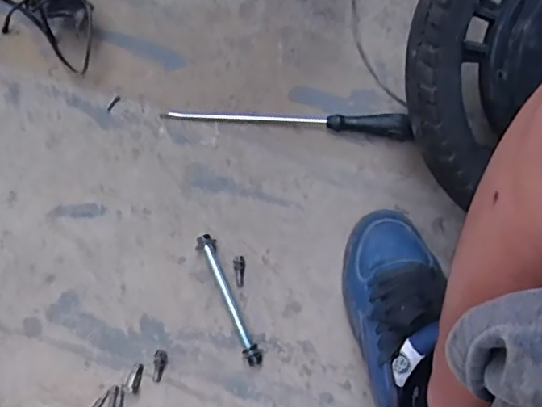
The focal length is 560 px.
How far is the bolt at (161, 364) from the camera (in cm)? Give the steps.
Endpoints: (160, 349), (159, 382)
True size ≈ 3.5 cm
Apparent size = √((160 - 159)² + (382 - 349)²) = 33 px
Distance from the camera = focal length · true size / apparent size = 560 · 3.5 / 33 = 59.4 cm
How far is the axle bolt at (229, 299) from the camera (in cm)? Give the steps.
Endpoints: (202, 235), (255, 366)
True size ≈ 15.4 cm
Apparent size = √((255 - 202)² + (366 - 235)²) = 141 px
Distance from the camera = focal length · true size / apparent size = 560 · 15.4 / 141 = 61.2 cm
